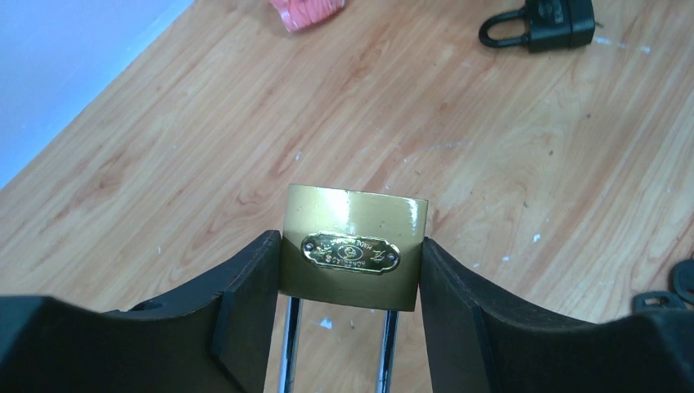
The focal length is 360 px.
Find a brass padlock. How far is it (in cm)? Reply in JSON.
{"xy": [353, 237], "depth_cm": 13.6}
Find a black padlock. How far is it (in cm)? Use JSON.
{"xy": [560, 20], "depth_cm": 29.2}
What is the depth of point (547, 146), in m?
0.275
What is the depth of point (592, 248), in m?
0.236
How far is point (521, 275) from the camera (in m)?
0.242
